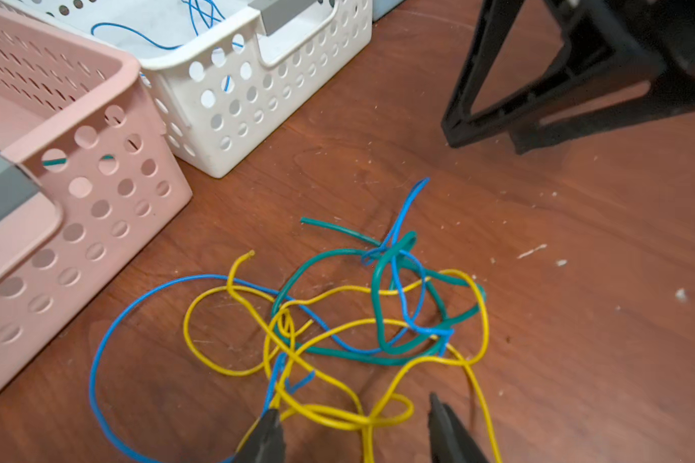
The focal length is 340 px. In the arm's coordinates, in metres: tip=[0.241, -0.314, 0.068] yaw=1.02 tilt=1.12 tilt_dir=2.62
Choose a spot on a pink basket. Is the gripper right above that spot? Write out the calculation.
Pink basket: at (32, 89)
Spot straight below the gripper: (369, 441)
Gap right in the image ≈ -0.228 m
Gap up in the image ≈ 0.195 m
Image right, in the arm's axes = (cos(yaw), sin(yaw)) = (cos(1.02), sin(1.02)) = (0.523, 0.852)
Image up, in the arm's axes = (-sin(yaw), cos(yaw)) = (-0.852, 0.523)
Move = gap right * image right + gap up * image up = -0.228 * (0.523, 0.852) + 0.195 * (-0.852, 0.523) = (-0.285, -0.092) m
New position = tip + move = (0.241, -0.314) + (-0.285, -0.092) = (-0.044, -0.406) m
Length of the move = sqrt((-0.285)^2 + (-0.092)^2) = 0.299 m
Lined up (within 0.02 m)? 0.299 >= 0.02, so no
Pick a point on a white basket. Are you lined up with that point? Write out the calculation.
White basket: at (228, 91)
Spot straight below the gripper: (369, 441)
Gap right in the image ≈ -0.075 m
Gap up in the image ≈ 0.155 m
Image right, in the arm's axes = (cos(yaw), sin(yaw)) = (cos(1.02), sin(1.02)) = (0.523, 0.852)
Image up, in the arm's axes = (-sin(yaw), cos(yaw)) = (-0.852, 0.523)
Move = gap right * image right + gap up * image up = -0.075 * (0.523, 0.852) + 0.155 * (-0.852, 0.523) = (-0.171, 0.017) m
New position = tip + move = (0.241, -0.314) + (-0.171, 0.017) = (0.070, -0.297) m
Length of the move = sqrt((-0.171)^2 + 0.017^2) = 0.172 m
Lined up (within 0.02 m)? 0.172 >= 0.02, so no
